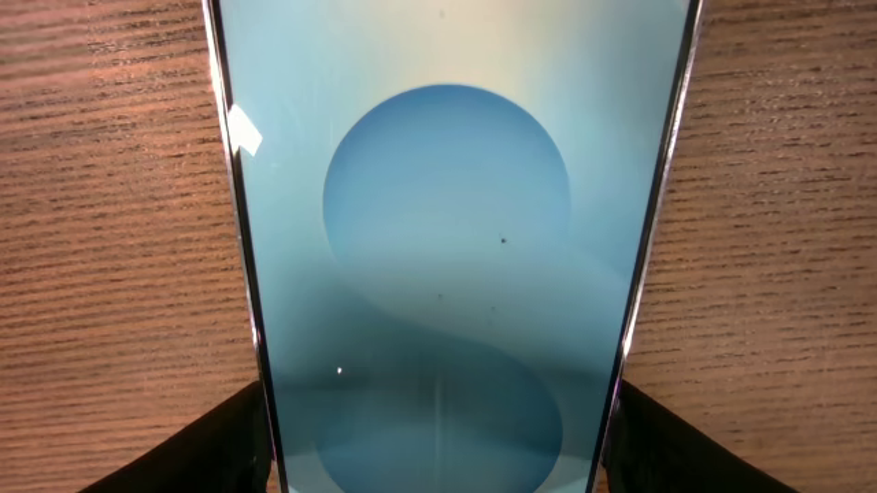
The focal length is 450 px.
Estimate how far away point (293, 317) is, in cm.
8.1
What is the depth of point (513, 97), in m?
0.07
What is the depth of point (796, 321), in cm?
9.4
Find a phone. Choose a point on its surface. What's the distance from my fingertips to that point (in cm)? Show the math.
Where the fingertips would meet: at (434, 404), depth ≈ 9.5 cm
Phone: at (448, 128), depth ≈ 6.9 cm
Ahead = object depth − fingertip depth = 6.9 − 9.5 = -2.6 cm
Right of the fingertips ≈ 0.2 cm
Down from the fingertips ≈ -5.2 cm
Distance = √(ahead² + right² + down²) = √((-2.6)² + 0.2² + (-5.2)²) = 5.8 cm
